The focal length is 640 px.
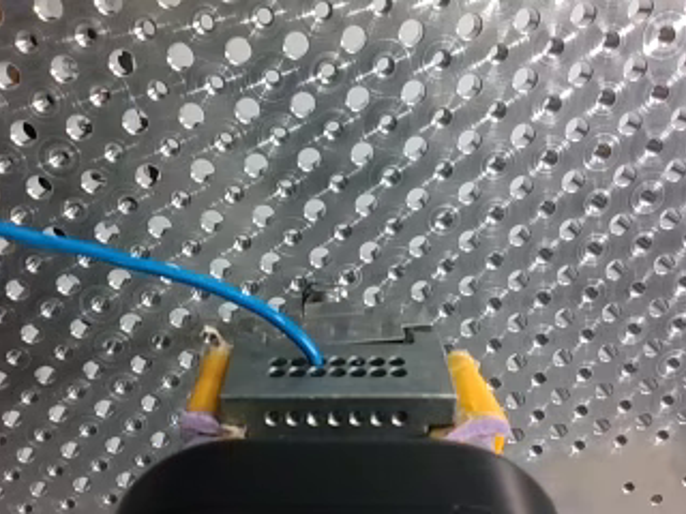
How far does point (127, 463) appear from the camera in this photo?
290mm

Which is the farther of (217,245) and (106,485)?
(106,485)

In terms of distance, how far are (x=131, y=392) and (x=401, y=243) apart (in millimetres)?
133

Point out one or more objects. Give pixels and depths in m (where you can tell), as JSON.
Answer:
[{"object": "counter", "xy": [571, 161], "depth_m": 0.250}, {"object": "cable", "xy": [86, 249]}, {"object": "connector", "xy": [335, 390]}]

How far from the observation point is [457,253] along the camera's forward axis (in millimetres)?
261

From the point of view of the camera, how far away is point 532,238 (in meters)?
0.261

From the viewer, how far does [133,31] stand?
22.0 centimetres

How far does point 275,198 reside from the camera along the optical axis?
24.7 cm

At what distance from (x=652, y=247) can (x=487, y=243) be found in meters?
0.068

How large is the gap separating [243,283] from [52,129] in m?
0.090

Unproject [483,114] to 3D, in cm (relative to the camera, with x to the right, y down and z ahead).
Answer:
(5.2, -5.2, 24.0)

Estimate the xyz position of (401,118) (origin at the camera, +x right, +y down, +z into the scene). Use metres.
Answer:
(0.022, -0.051, 0.238)

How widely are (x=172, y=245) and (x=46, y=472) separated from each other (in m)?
0.128

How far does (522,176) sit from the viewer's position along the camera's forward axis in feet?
0.823

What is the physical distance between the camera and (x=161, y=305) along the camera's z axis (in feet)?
0.854

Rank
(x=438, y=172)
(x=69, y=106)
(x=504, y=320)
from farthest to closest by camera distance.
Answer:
(x=504, y=320), (x=438, y=172), (x=69, y=106)

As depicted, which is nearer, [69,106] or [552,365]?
[69,106]

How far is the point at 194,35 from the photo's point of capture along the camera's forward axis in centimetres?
22.2
